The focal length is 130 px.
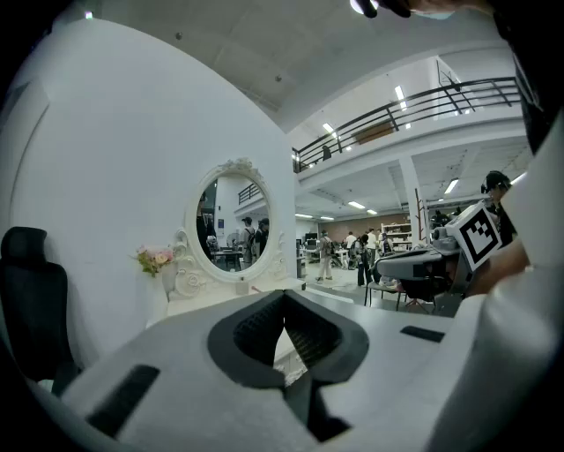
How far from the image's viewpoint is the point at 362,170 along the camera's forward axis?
2.538 metres

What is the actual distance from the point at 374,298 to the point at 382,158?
2.766 m

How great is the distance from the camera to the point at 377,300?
205.9cm

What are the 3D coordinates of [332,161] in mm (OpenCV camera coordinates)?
(1221, -1529, 2938)

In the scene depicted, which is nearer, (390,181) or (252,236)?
(252,236)

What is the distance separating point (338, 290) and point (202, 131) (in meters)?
3.874

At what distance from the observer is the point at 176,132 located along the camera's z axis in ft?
1.685

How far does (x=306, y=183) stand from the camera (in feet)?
12.011

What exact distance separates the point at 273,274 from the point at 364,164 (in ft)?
9.282

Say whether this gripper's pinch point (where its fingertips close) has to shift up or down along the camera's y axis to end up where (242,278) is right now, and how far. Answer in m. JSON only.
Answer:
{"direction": "down", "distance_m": 0.222}

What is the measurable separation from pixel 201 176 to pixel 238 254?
1.562ft

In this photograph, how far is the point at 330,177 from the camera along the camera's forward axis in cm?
310.1

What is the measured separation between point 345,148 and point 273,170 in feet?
9.828

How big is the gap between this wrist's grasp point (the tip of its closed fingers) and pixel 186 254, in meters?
0.626

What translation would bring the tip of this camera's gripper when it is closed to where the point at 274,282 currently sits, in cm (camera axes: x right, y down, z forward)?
(-5.9, 32.7, 72.1)

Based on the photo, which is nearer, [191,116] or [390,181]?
[191,116]

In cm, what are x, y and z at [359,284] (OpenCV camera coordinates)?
(209.6, 163.1, 316.3)

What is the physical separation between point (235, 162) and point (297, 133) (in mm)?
4899

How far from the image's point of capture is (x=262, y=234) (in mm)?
864

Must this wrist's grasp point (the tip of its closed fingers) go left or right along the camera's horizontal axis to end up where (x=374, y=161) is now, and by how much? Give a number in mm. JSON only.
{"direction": "right", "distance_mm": 1828}

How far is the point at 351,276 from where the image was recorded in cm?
406.5

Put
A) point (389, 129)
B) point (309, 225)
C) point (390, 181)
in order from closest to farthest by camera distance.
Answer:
point (389, 129) < point (390, 181) < point (309, 225)

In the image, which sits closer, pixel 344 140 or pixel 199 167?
pixel 199 167

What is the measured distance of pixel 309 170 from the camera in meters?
3.482

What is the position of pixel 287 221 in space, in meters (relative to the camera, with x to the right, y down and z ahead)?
(0.041, -0.029, 1.000)

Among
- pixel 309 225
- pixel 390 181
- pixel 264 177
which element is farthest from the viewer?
pixel 309 225

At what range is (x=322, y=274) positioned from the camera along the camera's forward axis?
4235 millimetres
